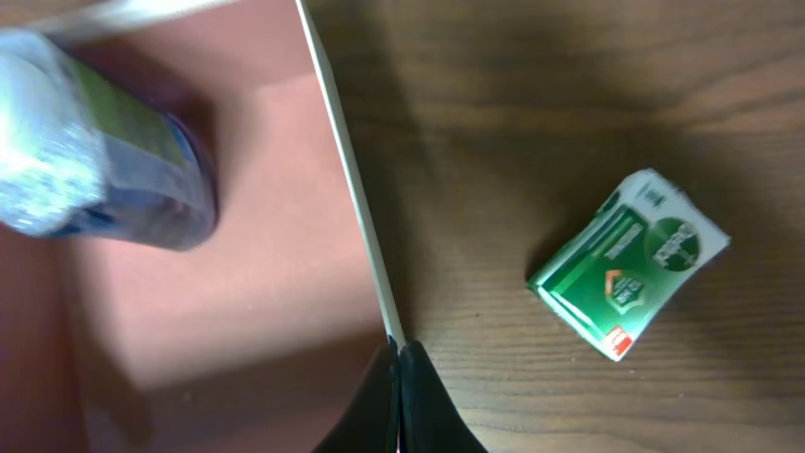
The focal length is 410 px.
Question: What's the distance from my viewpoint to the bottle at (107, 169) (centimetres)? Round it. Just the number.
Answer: 15

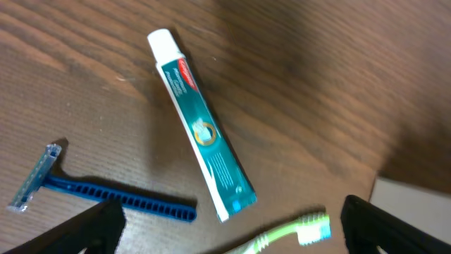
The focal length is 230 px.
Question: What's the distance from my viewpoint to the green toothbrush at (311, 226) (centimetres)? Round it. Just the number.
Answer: 19

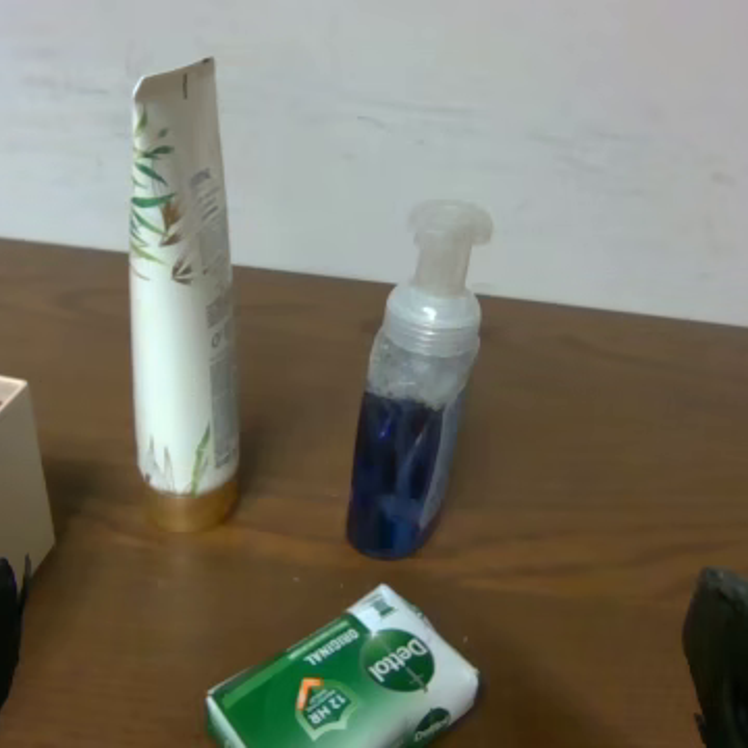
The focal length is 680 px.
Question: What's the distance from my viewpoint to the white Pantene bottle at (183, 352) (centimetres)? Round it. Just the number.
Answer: 28

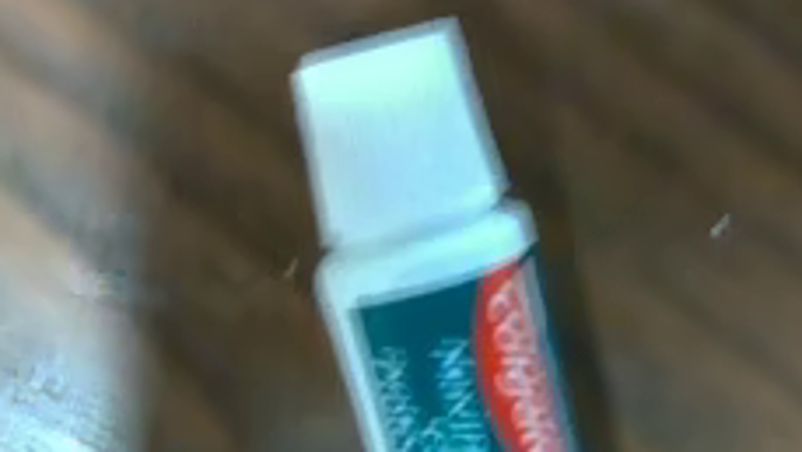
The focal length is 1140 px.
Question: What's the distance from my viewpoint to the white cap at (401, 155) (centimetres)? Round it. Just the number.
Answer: 11

